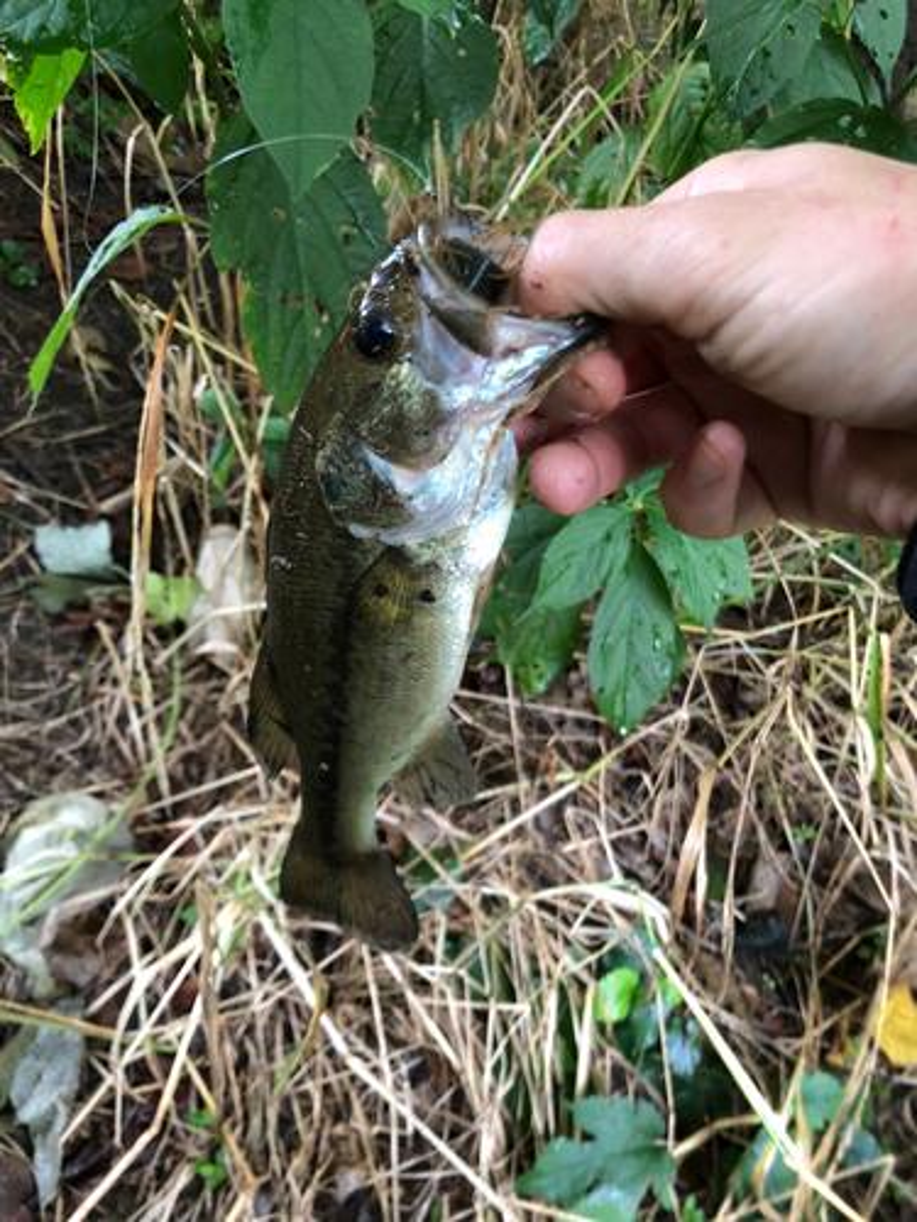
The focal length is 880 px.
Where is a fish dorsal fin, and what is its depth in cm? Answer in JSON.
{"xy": [267, 719], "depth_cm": 26.8}
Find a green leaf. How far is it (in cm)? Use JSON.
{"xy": [292, 252], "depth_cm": 22.9}
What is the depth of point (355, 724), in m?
0.25
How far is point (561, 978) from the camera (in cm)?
39.6
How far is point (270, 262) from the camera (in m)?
0.23
